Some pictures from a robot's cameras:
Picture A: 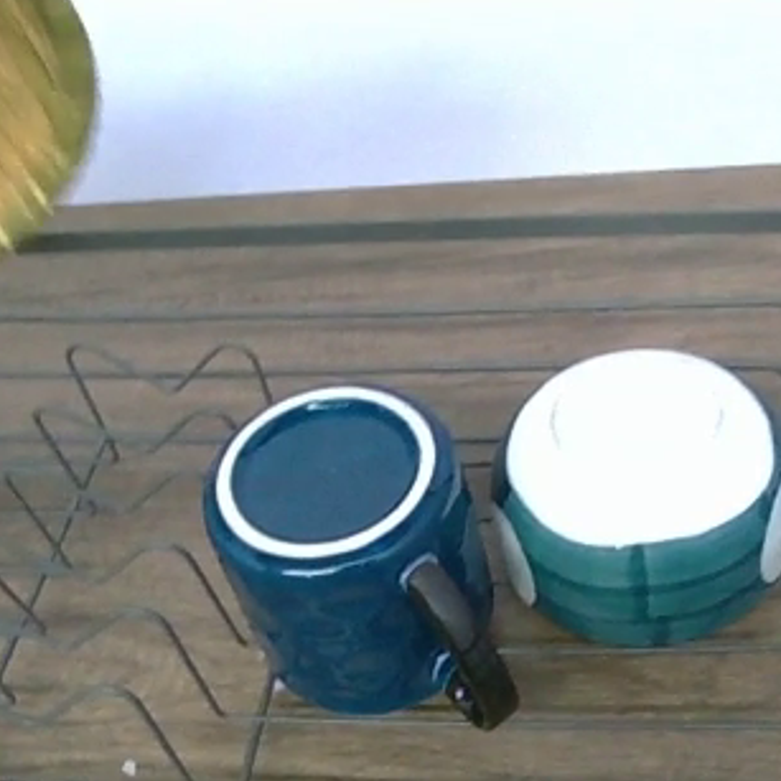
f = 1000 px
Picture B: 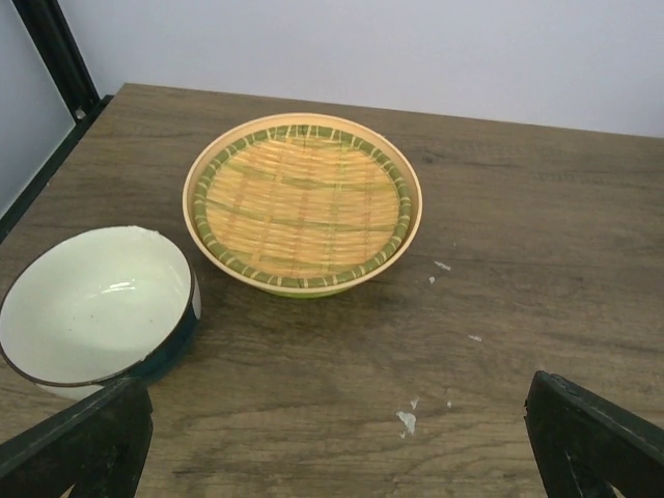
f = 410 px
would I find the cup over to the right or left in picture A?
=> Right.
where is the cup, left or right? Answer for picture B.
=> Left.
